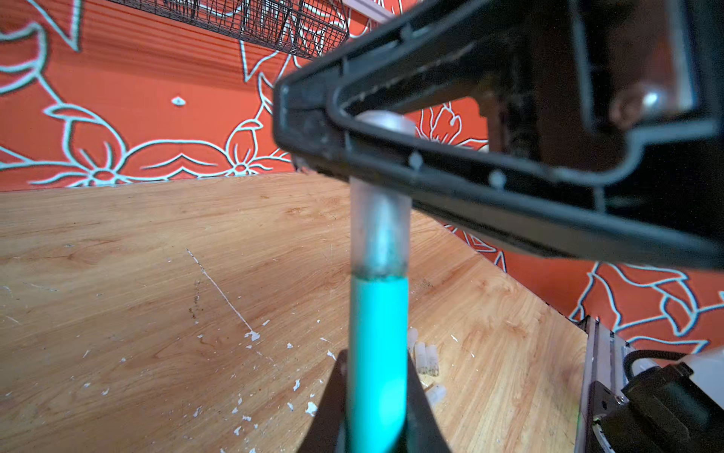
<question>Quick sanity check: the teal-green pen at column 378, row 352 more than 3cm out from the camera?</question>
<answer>Yep</answer>
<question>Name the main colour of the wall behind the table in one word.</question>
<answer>Red</answer>
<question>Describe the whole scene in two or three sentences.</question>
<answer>A slim teal object with a pale, translucent end stands upright close to the camera, next to a black gripper part. Behind it is a wood-grain tabletop scattered with small pale flecks and a few small translucent pieces. The red wall beyond is decorated with white line drawings of flowers, and a black wire basket is visible near the top.</answer>
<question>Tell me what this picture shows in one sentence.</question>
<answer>The picture shows a slim teal object and a black gripper part close to the camera, above a wood-grain table in front of a red wall with white floral outlines.</answer>
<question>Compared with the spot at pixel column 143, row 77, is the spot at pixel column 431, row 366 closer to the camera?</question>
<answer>Yep</answer>
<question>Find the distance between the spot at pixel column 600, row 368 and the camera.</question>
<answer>Approx. 46cm</answer>
